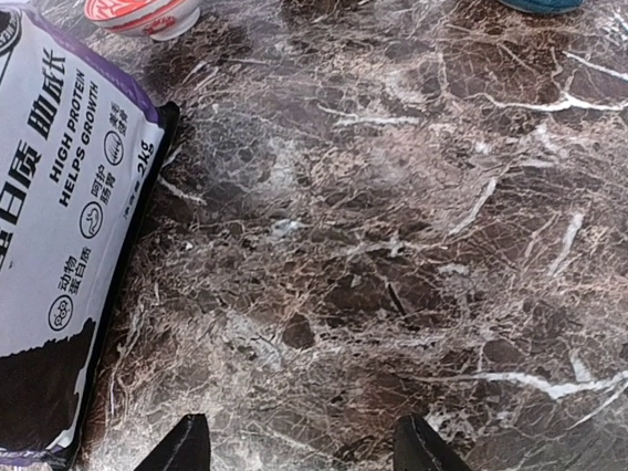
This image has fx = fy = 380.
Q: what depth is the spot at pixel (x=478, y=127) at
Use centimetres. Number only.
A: 19.8
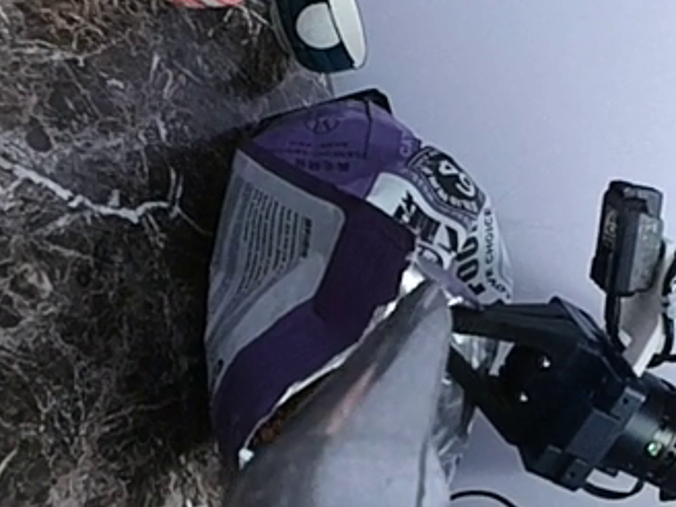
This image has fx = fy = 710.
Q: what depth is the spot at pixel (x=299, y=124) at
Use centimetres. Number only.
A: 44.9
